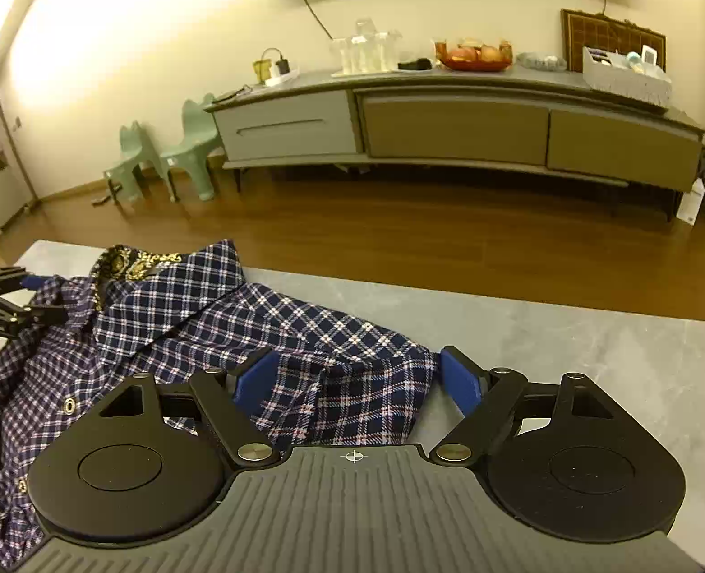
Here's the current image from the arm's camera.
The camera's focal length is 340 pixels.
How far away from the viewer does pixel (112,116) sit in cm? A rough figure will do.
About 174 centimeters
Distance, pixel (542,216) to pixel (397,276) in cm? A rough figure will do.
About 52 centimeters
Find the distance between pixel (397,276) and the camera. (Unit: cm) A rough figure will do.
About 89 centimeters
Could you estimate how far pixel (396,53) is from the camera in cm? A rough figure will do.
About 90 centimeters
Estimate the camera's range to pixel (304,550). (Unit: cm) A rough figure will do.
About 4 centimeters
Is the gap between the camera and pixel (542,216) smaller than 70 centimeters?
No
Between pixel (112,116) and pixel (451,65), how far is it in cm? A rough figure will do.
About 228 centimeters
